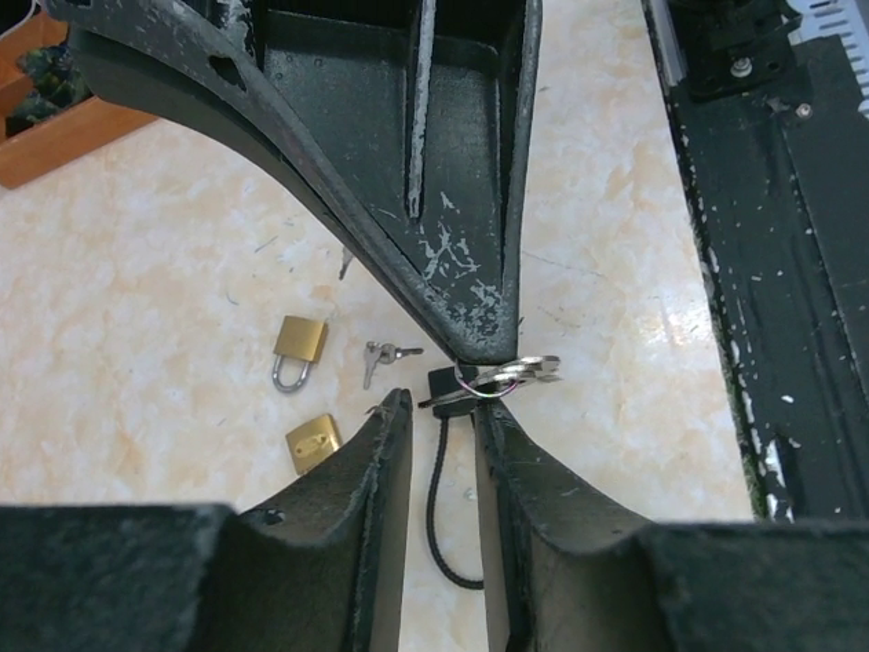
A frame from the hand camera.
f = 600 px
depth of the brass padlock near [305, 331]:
45.0 centimeters.
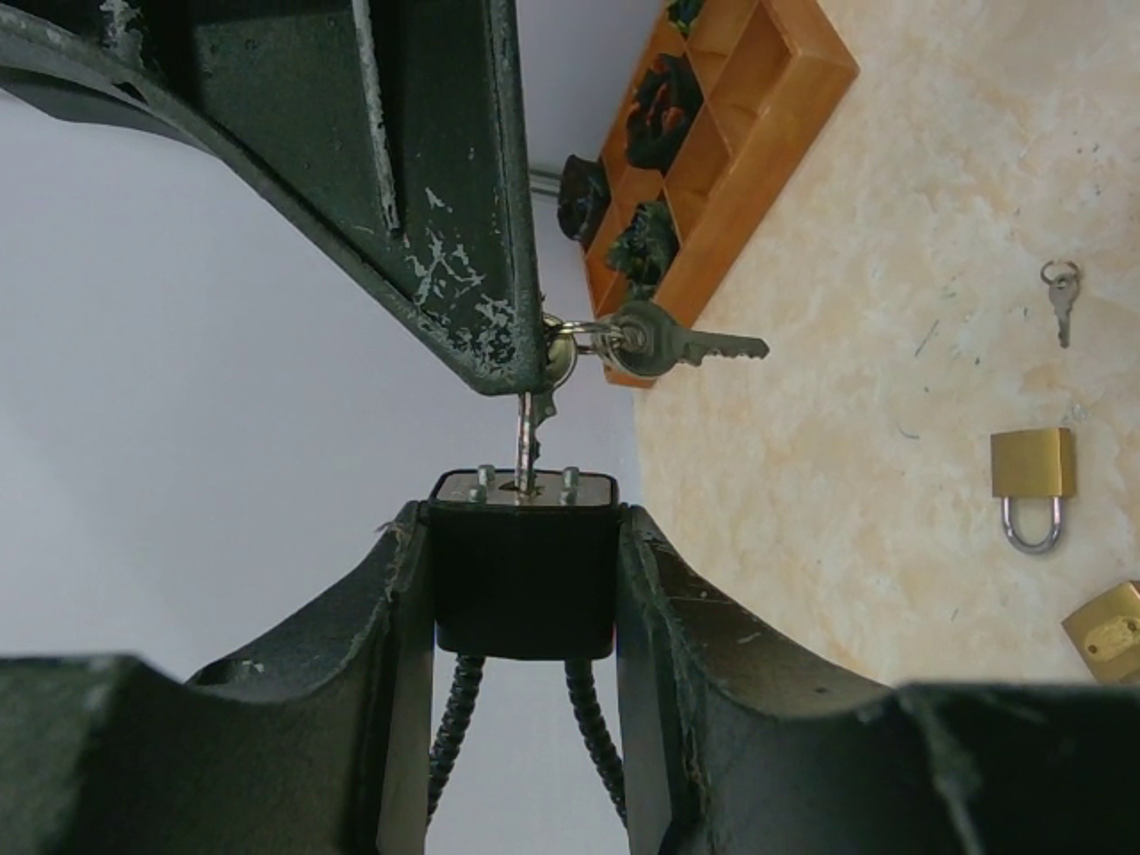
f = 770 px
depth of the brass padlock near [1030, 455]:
35.3 centimeters.
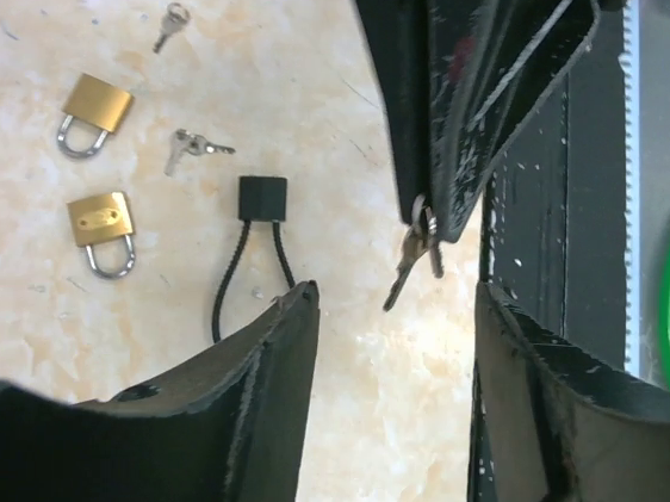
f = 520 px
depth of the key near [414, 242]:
16.0 centimeters.
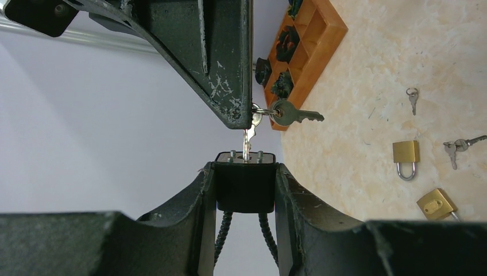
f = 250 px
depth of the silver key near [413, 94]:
36.6 centimeters.
